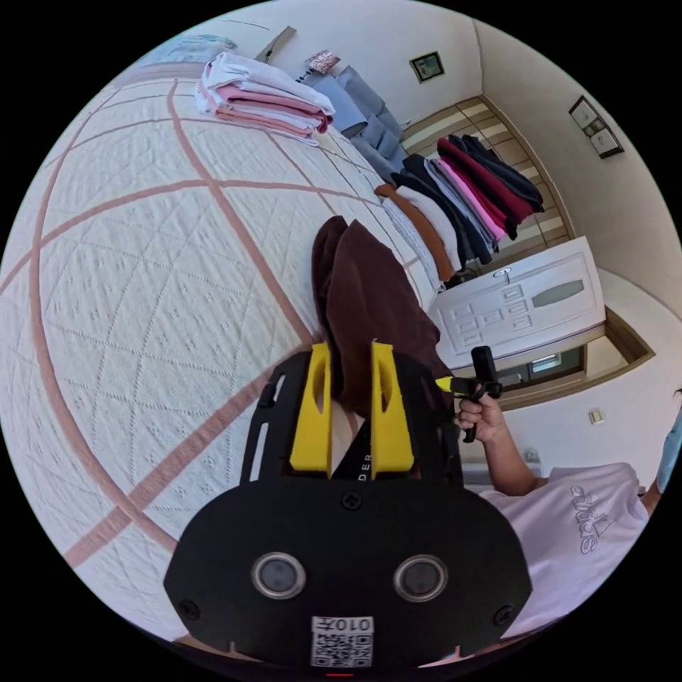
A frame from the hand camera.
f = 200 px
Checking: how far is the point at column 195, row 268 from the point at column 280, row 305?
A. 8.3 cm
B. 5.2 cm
A.
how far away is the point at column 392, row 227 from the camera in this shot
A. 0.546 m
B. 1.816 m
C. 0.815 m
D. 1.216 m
A.
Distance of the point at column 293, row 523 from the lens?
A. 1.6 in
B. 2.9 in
A.
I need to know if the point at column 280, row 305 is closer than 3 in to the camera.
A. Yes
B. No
B.
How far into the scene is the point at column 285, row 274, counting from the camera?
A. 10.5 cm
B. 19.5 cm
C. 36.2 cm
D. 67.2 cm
B.
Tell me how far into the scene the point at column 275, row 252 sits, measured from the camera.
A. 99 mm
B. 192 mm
B.
